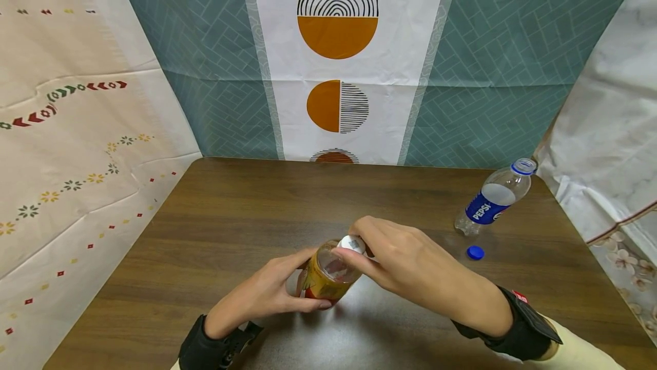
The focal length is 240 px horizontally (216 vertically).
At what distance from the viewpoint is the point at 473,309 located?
0.710 feet

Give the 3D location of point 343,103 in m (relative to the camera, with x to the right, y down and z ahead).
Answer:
(0.029, -0.222, 0.587)

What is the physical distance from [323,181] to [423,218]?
0.923 feet

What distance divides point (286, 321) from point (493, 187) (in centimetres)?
45.8

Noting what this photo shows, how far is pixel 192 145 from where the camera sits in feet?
2.424

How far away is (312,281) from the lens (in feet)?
1.042

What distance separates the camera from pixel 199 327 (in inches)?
12.24

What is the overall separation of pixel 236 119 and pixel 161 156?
0.879 feet

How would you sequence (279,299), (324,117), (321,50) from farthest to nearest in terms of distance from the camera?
(324,117)
(321,50)
(279,299)

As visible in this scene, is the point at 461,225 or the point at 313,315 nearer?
the point at 313,315

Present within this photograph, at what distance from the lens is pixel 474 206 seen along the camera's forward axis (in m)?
0.480

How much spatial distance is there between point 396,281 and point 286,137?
1.775ft

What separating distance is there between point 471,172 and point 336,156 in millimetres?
383

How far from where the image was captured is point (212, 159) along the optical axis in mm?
751

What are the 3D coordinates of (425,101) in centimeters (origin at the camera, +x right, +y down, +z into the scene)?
(22.0, -21.8, 56.7)

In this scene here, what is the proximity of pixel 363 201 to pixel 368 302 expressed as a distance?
0.260 m

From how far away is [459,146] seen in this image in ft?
2.106

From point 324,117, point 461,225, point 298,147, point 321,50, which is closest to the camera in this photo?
point 321,50

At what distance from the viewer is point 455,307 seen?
21.7cm

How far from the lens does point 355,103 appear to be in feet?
1.916

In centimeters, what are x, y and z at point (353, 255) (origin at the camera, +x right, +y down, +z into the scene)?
(2.2, 8.1, 25.5)

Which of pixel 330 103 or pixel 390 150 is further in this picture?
pixel 390 150

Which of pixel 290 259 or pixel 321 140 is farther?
pixel 321 140
